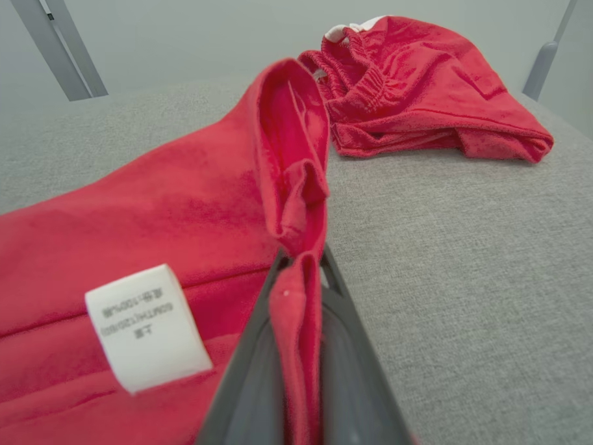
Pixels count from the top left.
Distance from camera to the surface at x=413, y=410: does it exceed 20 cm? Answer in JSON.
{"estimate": false}
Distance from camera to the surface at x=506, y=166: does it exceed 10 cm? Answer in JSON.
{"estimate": true}
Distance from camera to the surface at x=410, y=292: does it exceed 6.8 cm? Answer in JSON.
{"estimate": true}
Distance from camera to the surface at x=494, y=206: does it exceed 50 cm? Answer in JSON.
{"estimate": false}
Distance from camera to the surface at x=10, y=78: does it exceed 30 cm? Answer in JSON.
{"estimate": true}
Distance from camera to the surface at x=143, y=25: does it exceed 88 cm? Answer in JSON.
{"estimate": false}
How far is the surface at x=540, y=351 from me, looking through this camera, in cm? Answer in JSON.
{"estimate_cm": 13.4}
